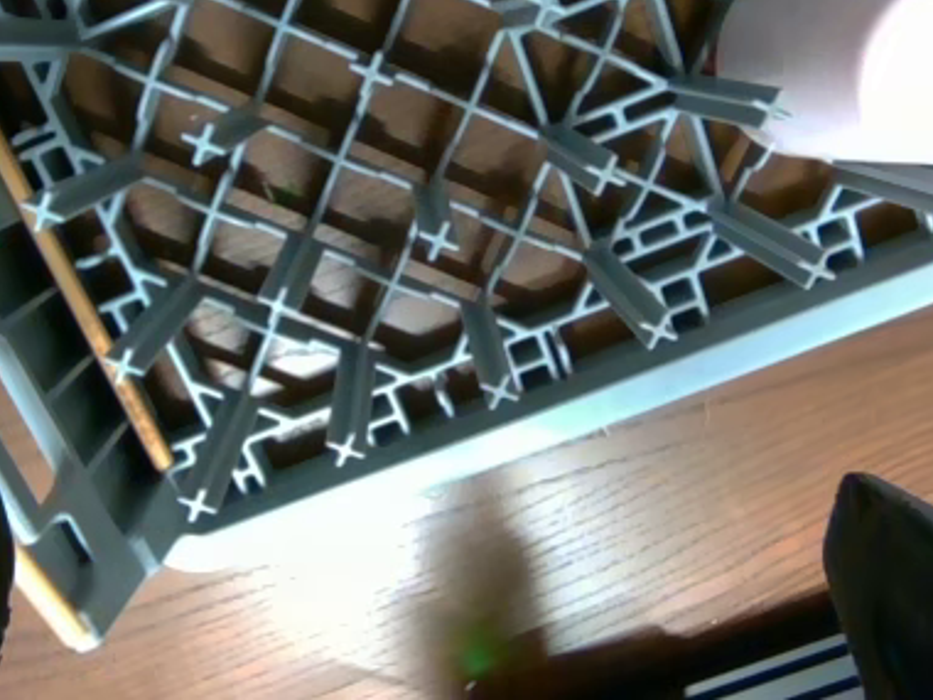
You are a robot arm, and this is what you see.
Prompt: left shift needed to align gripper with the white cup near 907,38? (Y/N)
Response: N.

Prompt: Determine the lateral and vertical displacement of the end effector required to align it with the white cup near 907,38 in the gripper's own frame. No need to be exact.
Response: Right 13 cm, up 4 cm.

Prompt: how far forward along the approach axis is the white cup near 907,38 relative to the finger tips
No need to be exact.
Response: 15 cm.

